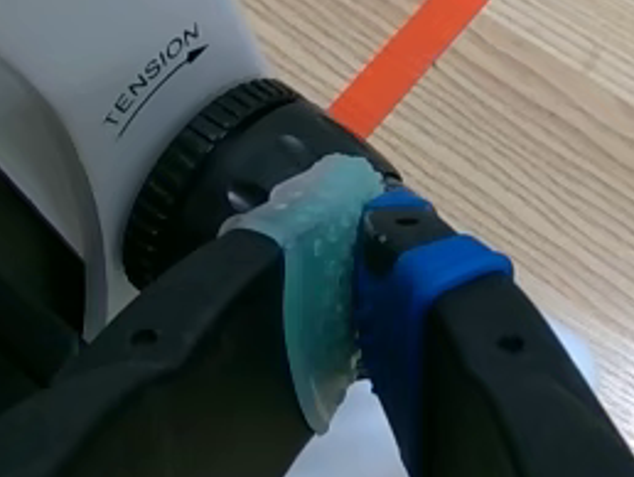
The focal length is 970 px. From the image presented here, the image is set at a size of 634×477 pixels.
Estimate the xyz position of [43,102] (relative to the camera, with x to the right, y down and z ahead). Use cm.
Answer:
(-4.5, -2.3, 16.6)

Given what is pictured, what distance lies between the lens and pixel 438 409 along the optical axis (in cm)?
10.3

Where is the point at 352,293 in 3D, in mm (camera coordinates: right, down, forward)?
(5, 7, 126)

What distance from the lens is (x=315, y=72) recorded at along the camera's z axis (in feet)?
1.239

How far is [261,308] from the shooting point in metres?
0.106

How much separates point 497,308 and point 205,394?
30 mm

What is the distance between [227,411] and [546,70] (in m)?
0.298

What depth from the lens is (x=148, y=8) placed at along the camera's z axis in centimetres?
17.3

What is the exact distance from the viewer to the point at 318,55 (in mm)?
381

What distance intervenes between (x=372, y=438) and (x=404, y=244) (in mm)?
169

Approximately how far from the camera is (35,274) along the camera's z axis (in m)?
0.191

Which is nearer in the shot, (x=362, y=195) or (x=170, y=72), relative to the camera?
(x=362, y=195)

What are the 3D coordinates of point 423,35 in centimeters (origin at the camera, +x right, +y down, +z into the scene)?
(4.3, -8.1, 38.0)

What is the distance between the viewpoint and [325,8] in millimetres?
389

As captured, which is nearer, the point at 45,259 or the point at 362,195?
the point at 362,195

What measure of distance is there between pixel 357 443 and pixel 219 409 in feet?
0.581

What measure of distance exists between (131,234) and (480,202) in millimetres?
179

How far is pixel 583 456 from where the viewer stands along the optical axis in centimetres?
7.4

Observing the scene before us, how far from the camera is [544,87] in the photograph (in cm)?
36.5

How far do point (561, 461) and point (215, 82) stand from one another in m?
0.141
